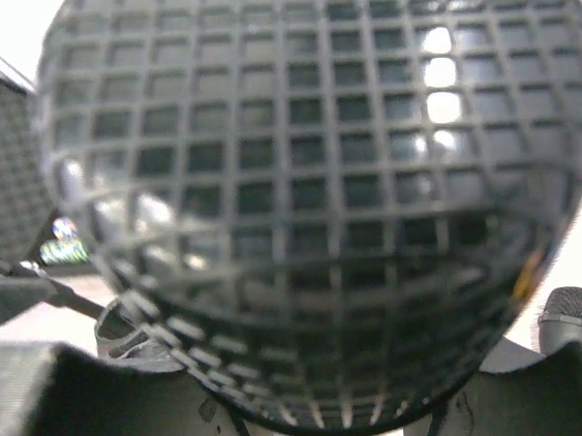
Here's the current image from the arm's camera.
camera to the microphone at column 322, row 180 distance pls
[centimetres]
4.5
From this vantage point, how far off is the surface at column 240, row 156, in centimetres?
4.7
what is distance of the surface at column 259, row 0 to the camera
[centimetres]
5.1
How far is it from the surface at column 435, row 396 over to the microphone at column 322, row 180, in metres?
0.039
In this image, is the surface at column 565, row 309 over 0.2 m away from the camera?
Yes.
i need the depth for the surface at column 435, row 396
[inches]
2.5
